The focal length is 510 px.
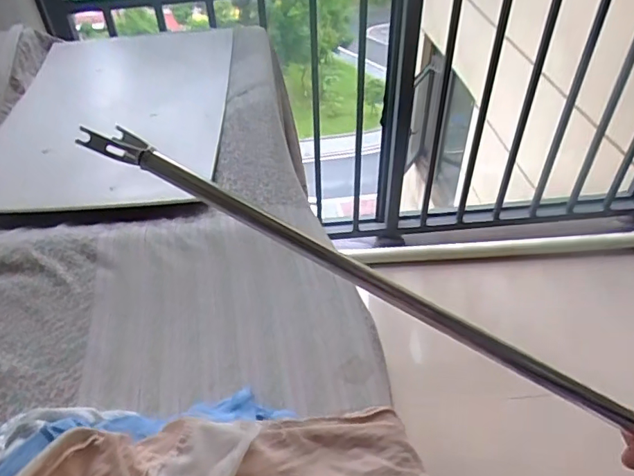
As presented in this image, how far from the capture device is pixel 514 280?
1.707 metres

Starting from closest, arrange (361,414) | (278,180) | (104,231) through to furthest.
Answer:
(361,414)
(104,231)
(278,180)

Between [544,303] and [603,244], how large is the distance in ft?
0.941

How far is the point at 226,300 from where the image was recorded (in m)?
0.544

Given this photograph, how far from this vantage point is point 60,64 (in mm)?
1037

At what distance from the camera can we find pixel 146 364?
19.03 inches

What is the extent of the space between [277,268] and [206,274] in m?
0.081

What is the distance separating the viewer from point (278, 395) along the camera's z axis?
45.4 cm

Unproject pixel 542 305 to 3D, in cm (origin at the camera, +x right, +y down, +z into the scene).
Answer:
(72.6, 21.8, 169.2)

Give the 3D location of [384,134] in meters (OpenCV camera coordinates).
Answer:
(0.206, -0.316, 1.588)

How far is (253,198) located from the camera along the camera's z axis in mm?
661

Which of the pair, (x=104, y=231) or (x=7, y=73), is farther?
(x=7, y=73)

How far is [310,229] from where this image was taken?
66.9 centimetres

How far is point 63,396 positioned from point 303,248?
272 mm

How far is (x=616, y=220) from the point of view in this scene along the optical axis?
5.856 ft

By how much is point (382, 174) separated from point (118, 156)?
1.381 m

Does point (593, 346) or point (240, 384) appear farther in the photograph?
point (593, 346)

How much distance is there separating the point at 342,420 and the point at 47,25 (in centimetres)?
130.6

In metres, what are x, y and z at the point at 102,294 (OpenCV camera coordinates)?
(-0.237, 0.062, 0.541)

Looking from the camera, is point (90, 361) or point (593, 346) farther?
point (593, 346)

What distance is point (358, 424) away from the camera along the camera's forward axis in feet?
1.407

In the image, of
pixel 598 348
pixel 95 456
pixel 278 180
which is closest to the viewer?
pixel 95 456

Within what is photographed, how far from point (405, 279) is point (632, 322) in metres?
0.697
